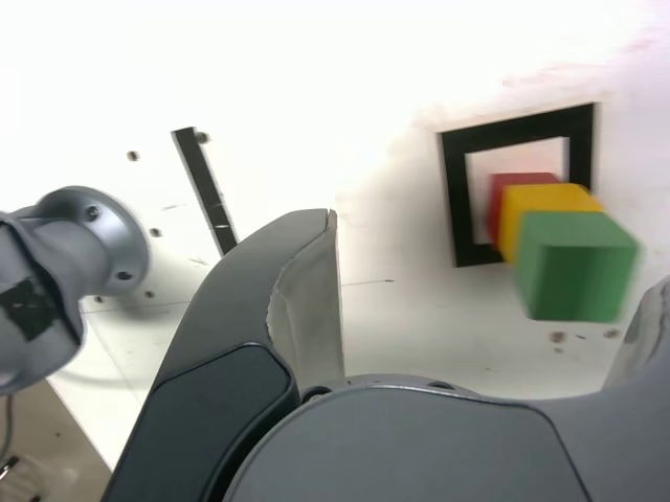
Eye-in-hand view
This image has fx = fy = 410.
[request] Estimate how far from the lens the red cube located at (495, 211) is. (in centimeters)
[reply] ~27.8cm
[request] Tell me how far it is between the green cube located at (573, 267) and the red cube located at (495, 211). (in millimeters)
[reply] ~103mm
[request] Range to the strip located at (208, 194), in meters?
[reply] ~0.326m
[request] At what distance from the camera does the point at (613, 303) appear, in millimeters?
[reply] ~185mm
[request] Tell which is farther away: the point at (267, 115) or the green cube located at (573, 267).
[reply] The point at (267, 115)
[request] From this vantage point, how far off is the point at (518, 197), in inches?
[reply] ~9.0in
